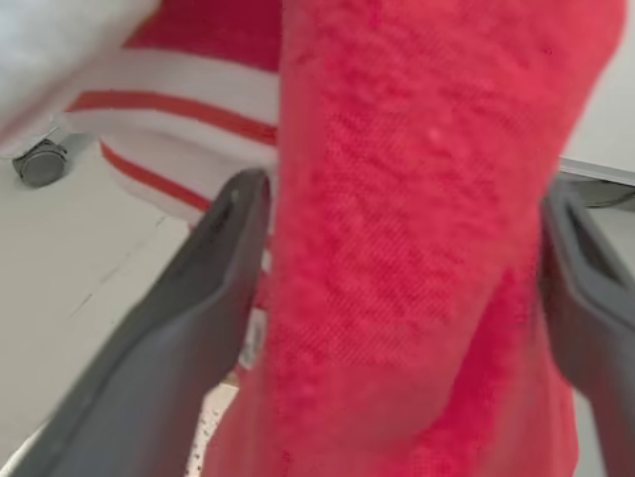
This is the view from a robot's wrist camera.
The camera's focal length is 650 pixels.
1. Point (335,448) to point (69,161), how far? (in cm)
90.7 centimetres.
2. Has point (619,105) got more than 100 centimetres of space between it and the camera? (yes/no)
No.
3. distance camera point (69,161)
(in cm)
91.6 centimetres.
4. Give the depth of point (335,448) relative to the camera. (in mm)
86 millimetres.
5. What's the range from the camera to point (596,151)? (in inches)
27.6 inches.
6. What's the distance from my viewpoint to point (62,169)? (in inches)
35.3 inches.
